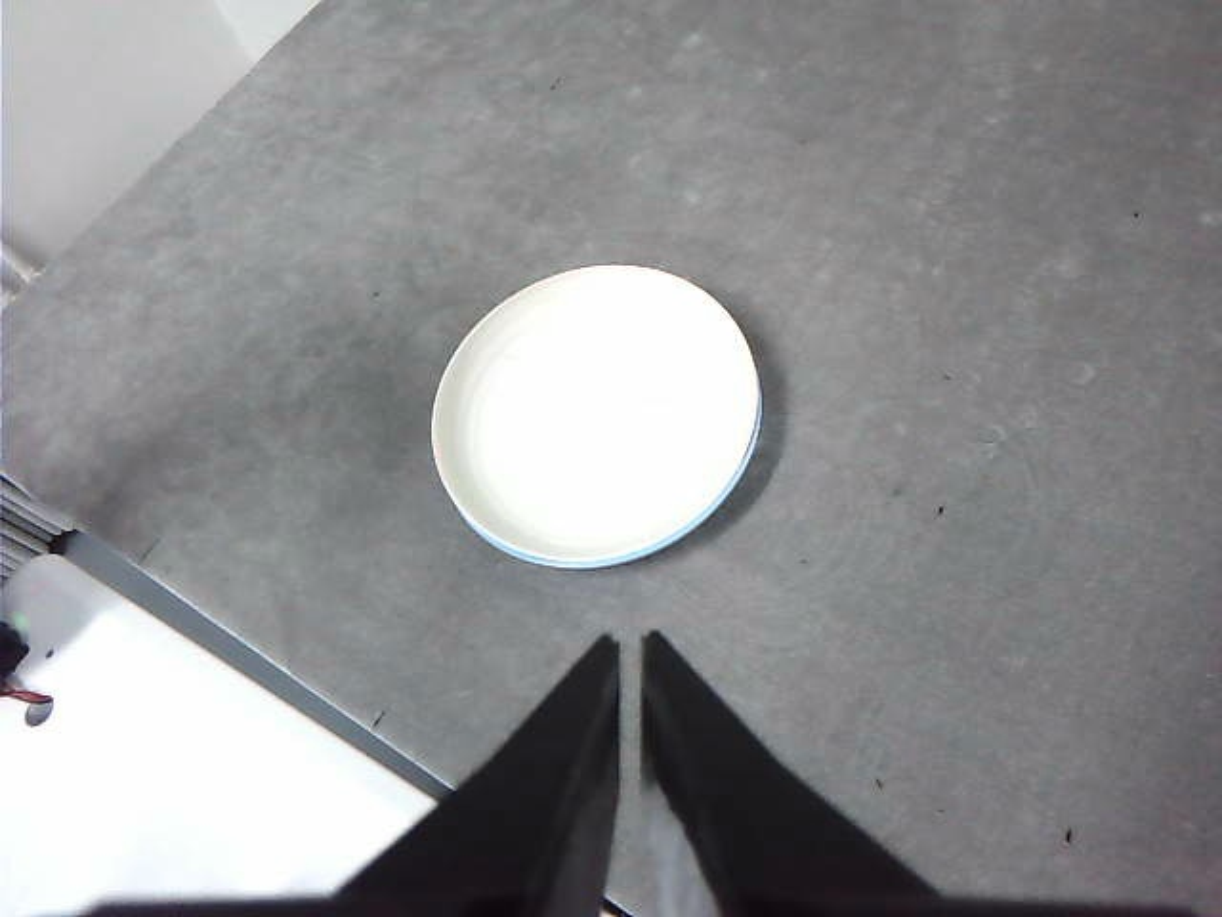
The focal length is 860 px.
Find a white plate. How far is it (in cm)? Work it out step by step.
Pixel: (594, 407)
Opposite edges: (446, 492), (745, 342)
Span in pixels = √((745 - 446)² + (492 - 342)²) = 335 px
Actual span ≈ 20.2 cm
Depth = focal length × actual span / span in pixels = 860 × 20.2 / 335 = 51.9 cm
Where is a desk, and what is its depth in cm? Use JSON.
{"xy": [955, 285], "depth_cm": 53.6}
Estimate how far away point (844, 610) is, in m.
0.45
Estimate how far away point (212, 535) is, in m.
0.57
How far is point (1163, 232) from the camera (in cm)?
52.1
